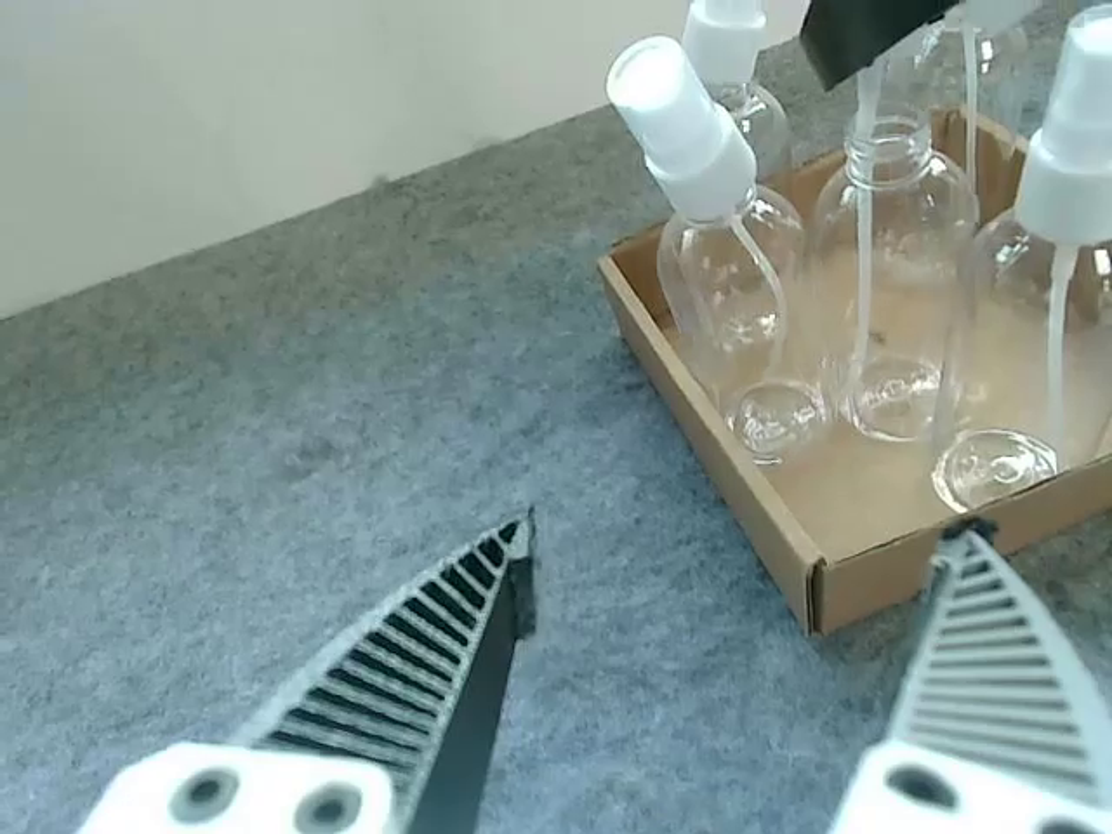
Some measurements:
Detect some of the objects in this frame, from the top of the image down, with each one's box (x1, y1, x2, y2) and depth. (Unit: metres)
clear plastic spray bottle: [683, 0, 792, 182], 0.217 m
clear plastic spray bottle: [606, 36, 829, 464], 0.212 m
brown cardboard box: [599, 113, 1112, 632], 0.239 m

